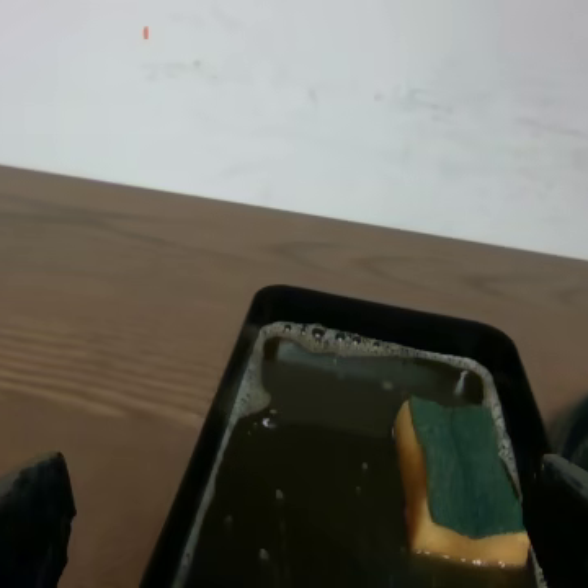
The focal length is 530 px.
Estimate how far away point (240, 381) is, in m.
0.345
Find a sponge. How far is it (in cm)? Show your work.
Position in the image: (461, 497)
Edges: (404, 490), (509, 476)
Apparent span = √((509 − 404)² + (490 − 476)²) = 106 px
True span ≈ 5.6 cm
Distance from the camera = focal length × true span ÷ apparent span = 530 × 5.6 ÷ 106 = 28.0 cm
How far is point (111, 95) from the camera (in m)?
0.555
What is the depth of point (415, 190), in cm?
58.8
